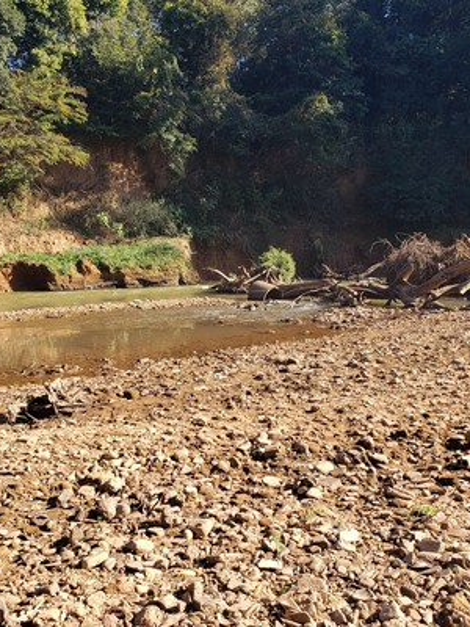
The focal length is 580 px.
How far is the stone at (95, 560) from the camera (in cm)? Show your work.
Endpoints: (82, 567), (108, 551)
Physical size ~ 15.4 cm
Apparent size = sqrt((108 - 82)**2 + (567 - 551)**2) = 31 px
Depth = focal length * physical size / apparent size = 580 * 15.4 / 31 = 288.1 cm
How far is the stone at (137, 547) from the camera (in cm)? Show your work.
Endpoints: (123, 547), (154, 547)
Physical size ~ 16.1 cm
Apparent size = 154 - 123 = 31 px
Depth = focal length * physical size / apparent size = 580 * 16.1 / 31 = 301.2 cm
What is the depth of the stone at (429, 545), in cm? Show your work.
Endpoints: (416, 544), (443, 546)
Physical size ~ 14.1 cm
Apparent size = sqrt((443 - 416)**2 + (546 - 544)**2) = 27 px
Depth = focal length * physical size / apparent size = 580 * 14.1 / 27 = 302.9 cm
